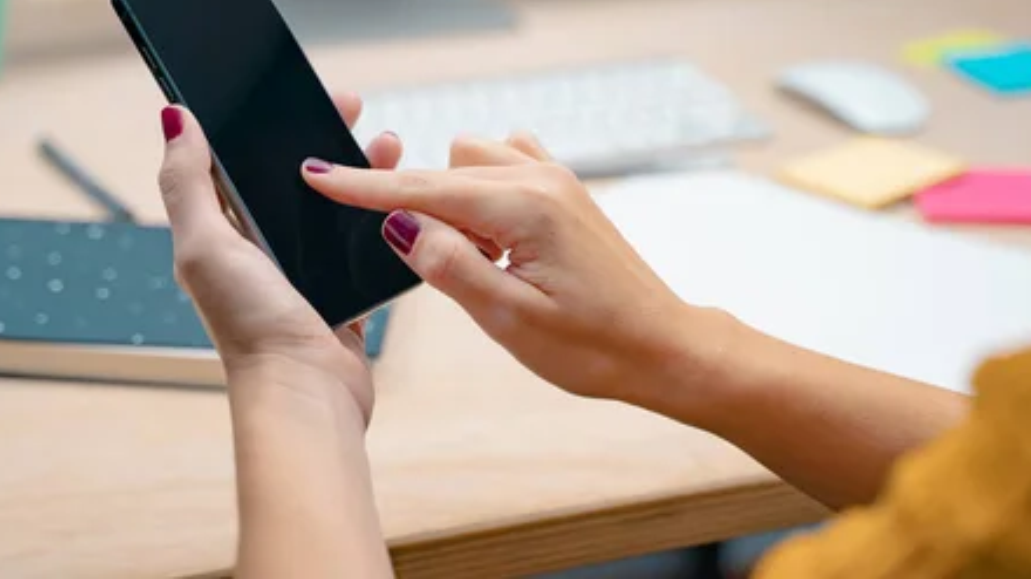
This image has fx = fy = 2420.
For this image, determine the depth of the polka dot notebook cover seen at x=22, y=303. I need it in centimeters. 104.6
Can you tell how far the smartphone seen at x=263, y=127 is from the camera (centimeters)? 101.0
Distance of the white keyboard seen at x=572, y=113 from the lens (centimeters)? 124.3
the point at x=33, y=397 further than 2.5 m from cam No
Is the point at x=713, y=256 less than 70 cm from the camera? No
